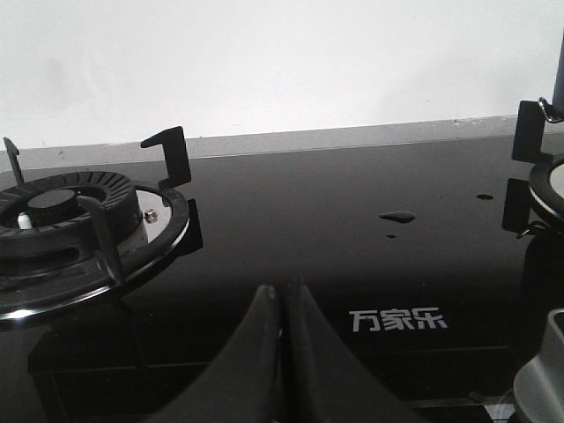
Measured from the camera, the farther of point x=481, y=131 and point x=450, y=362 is point x=481, y=131.
